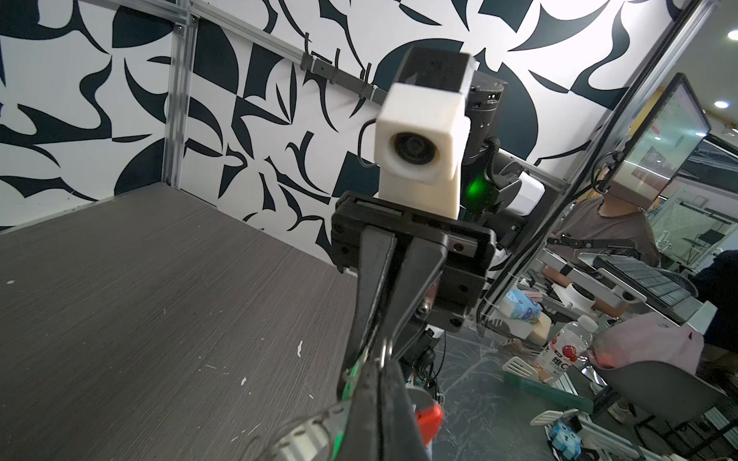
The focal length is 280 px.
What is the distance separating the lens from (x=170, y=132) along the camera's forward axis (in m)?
0.79

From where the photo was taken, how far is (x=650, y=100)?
22.19 inches

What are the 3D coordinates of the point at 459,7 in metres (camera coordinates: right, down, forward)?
(0.199, -0.456, 0.581)

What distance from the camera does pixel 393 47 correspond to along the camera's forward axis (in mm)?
633

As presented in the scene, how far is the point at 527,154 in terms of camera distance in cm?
66.6

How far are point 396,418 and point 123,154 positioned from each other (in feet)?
2.98

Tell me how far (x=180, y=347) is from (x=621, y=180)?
0.86 metres

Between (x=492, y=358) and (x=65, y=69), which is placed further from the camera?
(x=492, y=358)

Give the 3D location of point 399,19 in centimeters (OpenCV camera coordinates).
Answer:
(7.0, -45.0, 61.0)

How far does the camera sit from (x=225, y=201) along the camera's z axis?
87.1 cm

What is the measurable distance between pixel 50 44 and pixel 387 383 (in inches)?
30.67

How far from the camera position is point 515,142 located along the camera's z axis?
0.66m

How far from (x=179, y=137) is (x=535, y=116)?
953 millimetres

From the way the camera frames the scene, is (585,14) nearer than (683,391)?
Yes

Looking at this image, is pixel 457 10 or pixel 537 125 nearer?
pixel 457 10

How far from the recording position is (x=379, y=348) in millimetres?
126

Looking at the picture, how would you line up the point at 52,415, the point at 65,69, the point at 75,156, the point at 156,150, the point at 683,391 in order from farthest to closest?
the point at 683,391
the point at 156,150
the point at 75,156
the point at 65,69
the point at 52,415

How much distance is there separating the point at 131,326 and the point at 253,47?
62.5cm

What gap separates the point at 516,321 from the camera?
81.7cm

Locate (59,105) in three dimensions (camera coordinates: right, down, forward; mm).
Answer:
(-591, -224, 541)

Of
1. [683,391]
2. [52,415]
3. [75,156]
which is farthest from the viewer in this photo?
[683,391]

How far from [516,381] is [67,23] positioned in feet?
3.76

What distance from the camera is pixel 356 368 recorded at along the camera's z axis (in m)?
0.12
